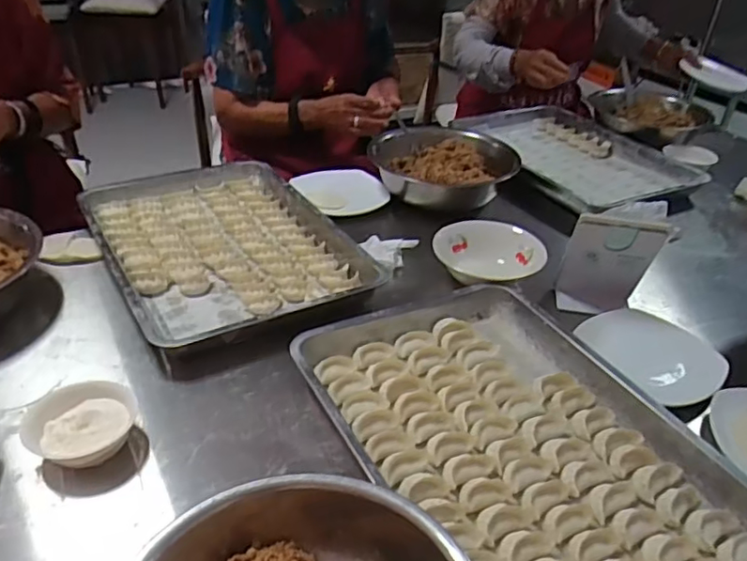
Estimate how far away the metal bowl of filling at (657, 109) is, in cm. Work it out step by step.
Endpoints: (590, 107), (713, 119)
Actual size ≈ 30.3 cm
Size in the image = √((713 - 590)² + (119 - 107)²) = 124 px
Focal length ≈ 600 px
Depth = focal length × actual size / size in the image = 600 × 30.3 / 124 = 146.6 cm
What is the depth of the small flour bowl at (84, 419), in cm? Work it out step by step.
Endpoints: (20, 423), (134, 423)
Actual size ≈ 12.3 cm
Size in the image = 134 - 20 = 114 px
Depth = focal length × actual size / size in the image = 600 × 12.3 / 114 = 64.7 cm
